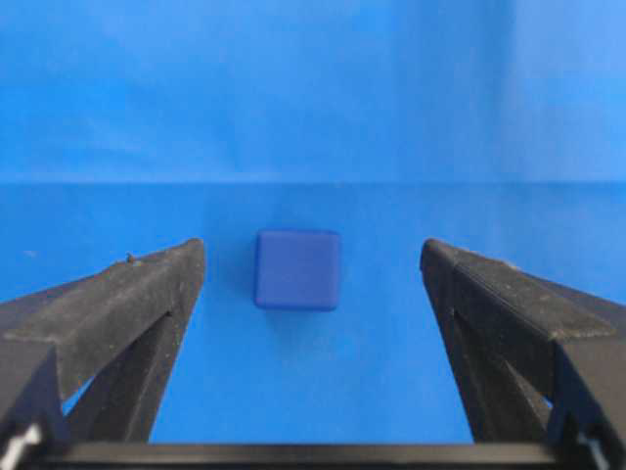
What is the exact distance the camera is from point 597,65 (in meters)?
0.358

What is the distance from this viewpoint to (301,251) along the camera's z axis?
1.001ft

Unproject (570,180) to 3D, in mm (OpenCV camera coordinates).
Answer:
(152, -29, 352)

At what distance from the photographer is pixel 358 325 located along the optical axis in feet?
1.120

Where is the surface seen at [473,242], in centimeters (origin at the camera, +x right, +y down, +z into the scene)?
(9.6, 0.6, 34.8)

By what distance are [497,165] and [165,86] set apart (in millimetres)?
192

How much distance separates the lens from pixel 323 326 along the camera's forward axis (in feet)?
1.118

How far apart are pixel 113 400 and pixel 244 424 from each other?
0.215 meters

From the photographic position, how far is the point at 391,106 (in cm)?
35.5

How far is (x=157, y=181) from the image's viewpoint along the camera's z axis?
34.6 centimetres

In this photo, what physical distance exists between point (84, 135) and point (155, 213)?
0.059m

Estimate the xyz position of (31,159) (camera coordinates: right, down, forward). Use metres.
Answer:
(-0.149, -0.040, 0.342)

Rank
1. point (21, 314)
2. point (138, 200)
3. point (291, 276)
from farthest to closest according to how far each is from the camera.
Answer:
1. point (138, 200)
2. point (291, 276)
3. point (21, 314)

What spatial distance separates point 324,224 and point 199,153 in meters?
0.081

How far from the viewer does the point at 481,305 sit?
11.5cm

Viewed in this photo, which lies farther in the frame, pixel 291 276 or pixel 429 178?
pixel 429 178

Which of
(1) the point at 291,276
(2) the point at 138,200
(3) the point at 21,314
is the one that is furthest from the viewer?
(2) the point at 138,200

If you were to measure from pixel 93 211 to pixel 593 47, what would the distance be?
0.981 ft

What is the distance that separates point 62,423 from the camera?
0.323 feet

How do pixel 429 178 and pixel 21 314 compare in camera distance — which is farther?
pixel 429 178

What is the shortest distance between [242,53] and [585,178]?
208 millimetres

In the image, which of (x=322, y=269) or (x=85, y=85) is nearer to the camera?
(x=322, y=269)

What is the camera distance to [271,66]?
0.354m
